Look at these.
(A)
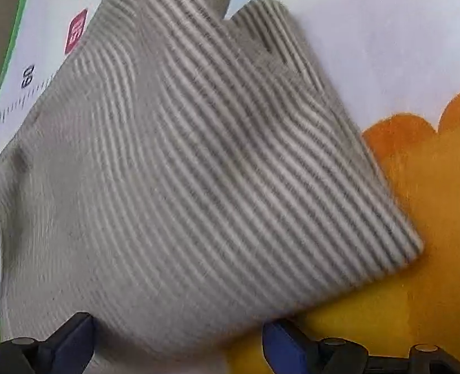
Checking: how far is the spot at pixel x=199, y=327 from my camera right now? 5.5 in
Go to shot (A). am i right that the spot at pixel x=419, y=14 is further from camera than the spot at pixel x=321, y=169 yes
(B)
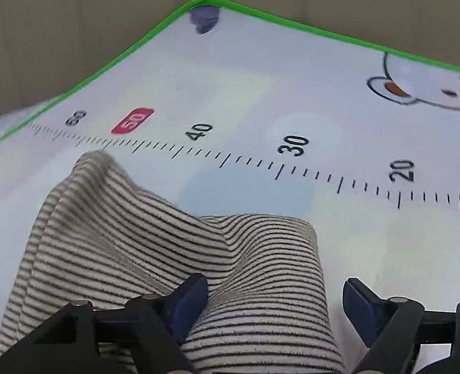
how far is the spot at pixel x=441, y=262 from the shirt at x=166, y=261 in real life 6.6 in
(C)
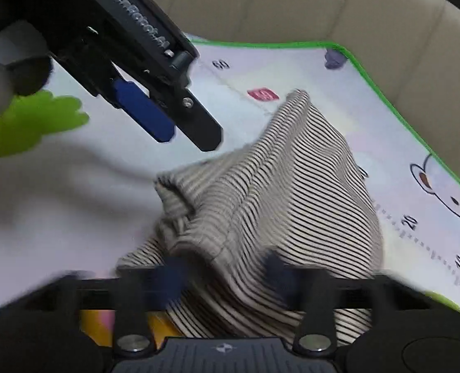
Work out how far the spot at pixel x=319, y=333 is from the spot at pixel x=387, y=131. 21.6 in
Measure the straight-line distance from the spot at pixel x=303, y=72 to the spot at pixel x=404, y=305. 22.6 in
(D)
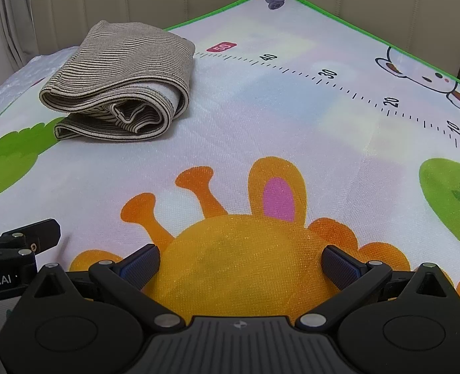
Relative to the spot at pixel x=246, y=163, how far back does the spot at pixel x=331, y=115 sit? 1.7 in
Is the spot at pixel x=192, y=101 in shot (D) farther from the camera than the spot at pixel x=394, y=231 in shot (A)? yes
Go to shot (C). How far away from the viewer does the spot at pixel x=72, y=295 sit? 2.8 in
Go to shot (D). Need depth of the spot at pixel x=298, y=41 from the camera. 16.0 in
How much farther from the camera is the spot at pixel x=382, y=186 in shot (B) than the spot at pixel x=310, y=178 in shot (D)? 2.2 in
